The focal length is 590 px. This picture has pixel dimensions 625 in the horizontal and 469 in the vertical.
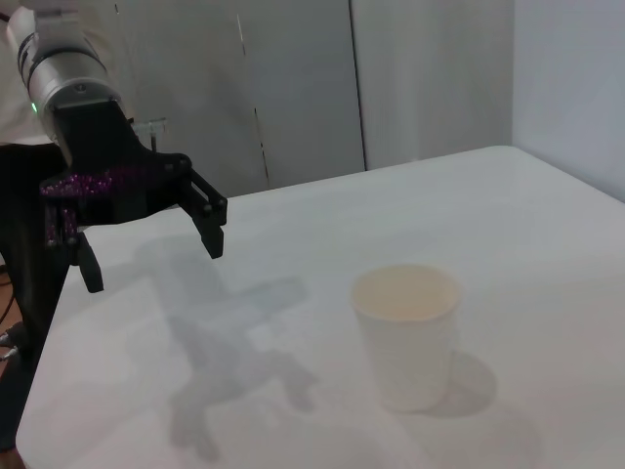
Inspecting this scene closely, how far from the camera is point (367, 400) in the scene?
1.401 ft

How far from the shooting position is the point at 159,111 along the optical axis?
73.95 inches

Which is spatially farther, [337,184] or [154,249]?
[337,184]

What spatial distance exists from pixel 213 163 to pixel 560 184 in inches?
56.02

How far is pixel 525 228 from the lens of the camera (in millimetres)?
637

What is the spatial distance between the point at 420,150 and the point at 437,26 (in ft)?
1.200

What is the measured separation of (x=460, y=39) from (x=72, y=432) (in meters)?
0.973

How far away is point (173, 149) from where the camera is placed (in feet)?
6.354

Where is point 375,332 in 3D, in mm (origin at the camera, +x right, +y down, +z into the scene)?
(36, 63, 383)

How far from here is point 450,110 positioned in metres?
1.265

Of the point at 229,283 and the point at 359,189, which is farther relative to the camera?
the point at 359,189

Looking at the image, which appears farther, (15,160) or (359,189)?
(15,160)

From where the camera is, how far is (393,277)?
0.417m

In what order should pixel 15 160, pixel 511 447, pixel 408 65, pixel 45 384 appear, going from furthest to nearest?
1. pixel 408 65
2. pixel 15 160
3. pixel 45 384
4. pixel 511 447

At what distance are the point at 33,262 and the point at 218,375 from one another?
0.981 meters

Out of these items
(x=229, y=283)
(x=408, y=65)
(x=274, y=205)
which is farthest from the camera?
(x=408, y=65)

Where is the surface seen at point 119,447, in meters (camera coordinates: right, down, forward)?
(-0.137, 0.145, 0.410)

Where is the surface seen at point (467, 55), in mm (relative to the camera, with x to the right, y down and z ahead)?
(280, -342, 1125)

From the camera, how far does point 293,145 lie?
201.7cm

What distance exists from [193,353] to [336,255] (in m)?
0.193

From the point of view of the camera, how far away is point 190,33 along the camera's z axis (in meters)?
1.810

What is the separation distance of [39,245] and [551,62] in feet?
3.456

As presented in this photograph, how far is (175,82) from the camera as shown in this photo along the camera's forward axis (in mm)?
1854
